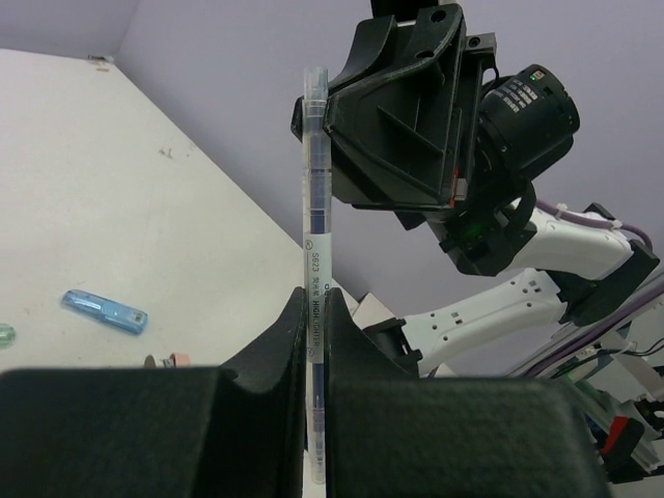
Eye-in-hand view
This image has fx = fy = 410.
Need the closer of the spot at <133, 319> and the spot at <22, 34> to the camera.

Comparing the spot at <133, 319> with the spot at <22, 34>, the nearer to the camera is the spot at <133, 319>.

Depth-wise, which is further back, the spot at <520, 436> or the spot at <377, 363>?

Of the spot at <520, 436> and the spot at <377, 363>, the one sitting further away is the spot at <377, 363>.

How far apart are the spot at <121, 304> and the spot at <141, 333> in real space, point to point? Report lengths in millimeters. Roughly is fine.

In the real scene, the spot at <121, 304> and the spot at <141, 333> are separated by 39 millimeters, point to point.

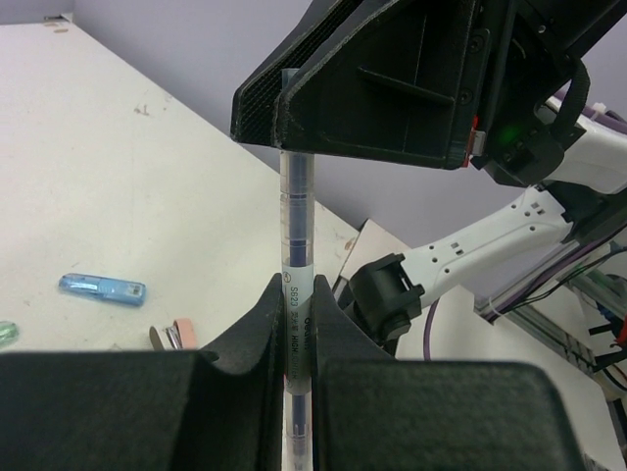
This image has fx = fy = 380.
Need the closer of the spot at <119, 99> and the spot at <594, 69> to the camera.

Comparing the spot at <119, 99> with the spot at <594, 69>, the nearer to the camera is the spot at <594, 69>.

Depth-wise, which is further back, the spot at <129, 121> or the spot at <19, 150>?

Of the spot at <129, 121> and the spot at <19, 150>, the one sitting further away is the spot at <129, 121>.

How far apart are the spot at <381, 36> and the spot at <136, 104> in real space, point to point? Report lengths in millimeters. Roughly is fine.

In the real scene, the spot at <381, 36> and the spot at <136, 104> are separated by 671 millimeters, point to point.

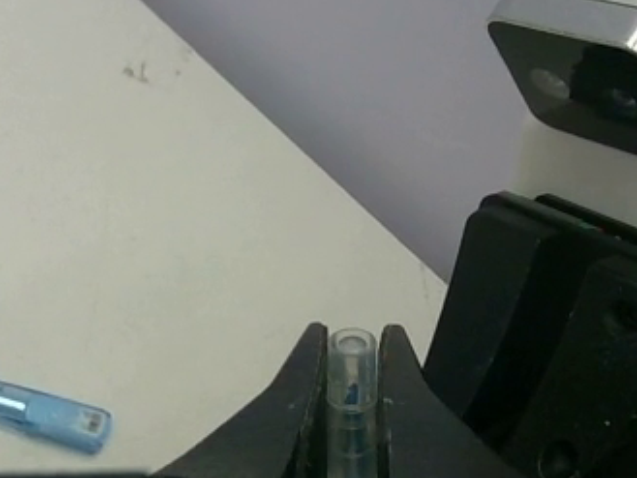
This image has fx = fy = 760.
Need the closer of the spot at <142, 463> and the spot at <333, 287> to the camera.

Comparing the spot at <142, 463> with the spot at <333, 287>, the nearer to the camera is the spot at <142, 463>.

Depth-wise, which is further back, the spot at <303, 196> or the spot at <150, 426>?

Of the spot at <303, 196> and the spot at <150, 426>, the one sitting further away is the spot at <303, 196>.

How far apart are the spot at <181, 88> and the spot at <150, 426> in real space, point to point? Report lengths in millimeters. Roughly is fine.

In the real scene, the spot at <181, 88> and the spot at <150, 426> are separated by 370 millimeters, point to point.

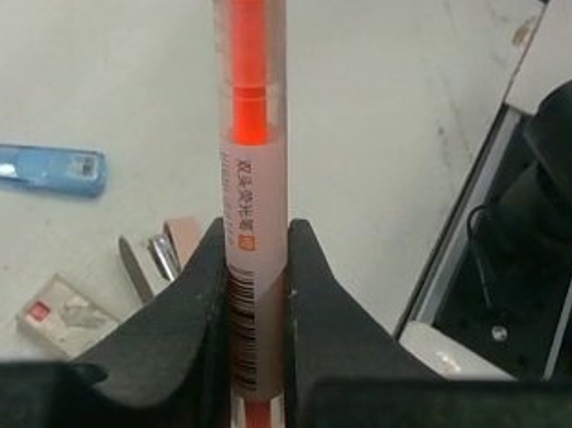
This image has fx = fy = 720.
Need the closer of the spot at <541, 124> and the spot at <436, 255> to the camera.

Comparing the spot at <541, 124> with the spot at <436, 255>, the nearer to the camera is the spot at <541, 124>.

Depth-wise, which is further back, the spot at <358, 362> or the spot at <130, 161>?

Of the spot at <358, 362> and the spot at <130, 161>, the one sitting further away is the spot at <130, 161>.

How far apart are the spot at <358, 362> and the spot at <340, 214> in real space, point to point? Report lengths in millimeters. Roughly is fine.

In the real scene, the spot at <358, 362> and the spot at <340, 214> are separated by 381 millimeters, point to point.

